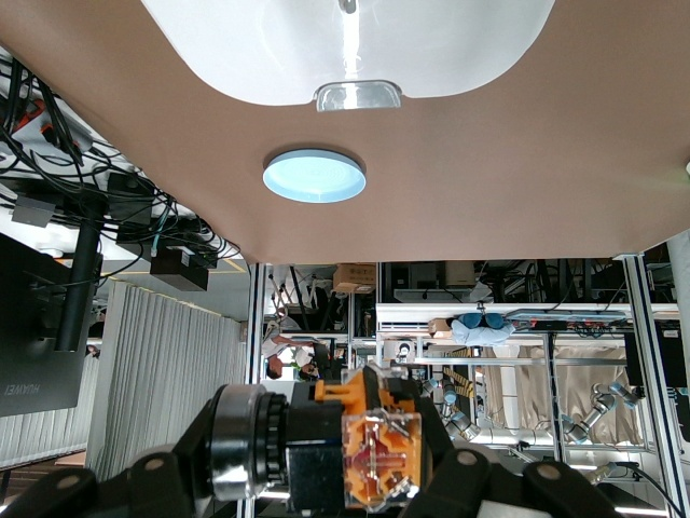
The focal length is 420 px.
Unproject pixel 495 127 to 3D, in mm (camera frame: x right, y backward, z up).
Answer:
(220, -618, 198)

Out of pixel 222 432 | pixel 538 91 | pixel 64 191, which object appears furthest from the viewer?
pixel 64 191

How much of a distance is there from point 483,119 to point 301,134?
10.63 inches

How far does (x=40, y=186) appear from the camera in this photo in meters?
0.845

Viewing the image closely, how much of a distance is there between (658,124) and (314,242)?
0.799 meters

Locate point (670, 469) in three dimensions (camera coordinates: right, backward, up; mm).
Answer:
(876, -1125, -568)

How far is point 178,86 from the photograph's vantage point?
536mm

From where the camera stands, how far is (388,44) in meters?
0.264

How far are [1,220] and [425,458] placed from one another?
4.195 ft

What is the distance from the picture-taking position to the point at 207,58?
0.278 m

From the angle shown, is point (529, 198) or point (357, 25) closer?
point (357, 25)

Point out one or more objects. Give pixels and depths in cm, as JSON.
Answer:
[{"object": "box", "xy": [345, 43], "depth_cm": 26.3}, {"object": "switch", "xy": [371, 454], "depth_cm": 12.3}]

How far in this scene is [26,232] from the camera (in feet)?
3.729

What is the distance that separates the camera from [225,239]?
113.9 cm

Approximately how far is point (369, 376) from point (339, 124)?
1.745 feet

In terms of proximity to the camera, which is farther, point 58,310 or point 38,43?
point 58,310

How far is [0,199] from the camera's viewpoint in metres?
0.868

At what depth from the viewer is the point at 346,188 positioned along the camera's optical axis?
80.6 centimetres
